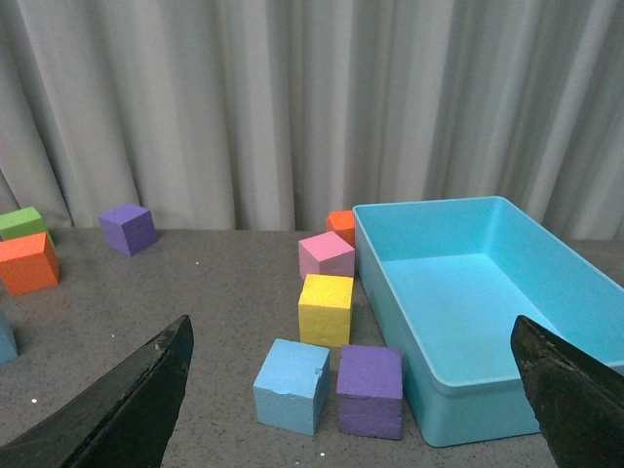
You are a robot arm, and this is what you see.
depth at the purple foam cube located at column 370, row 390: 343 millimetres
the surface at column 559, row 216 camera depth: 712 millimetres
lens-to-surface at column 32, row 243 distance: 557 millimetres
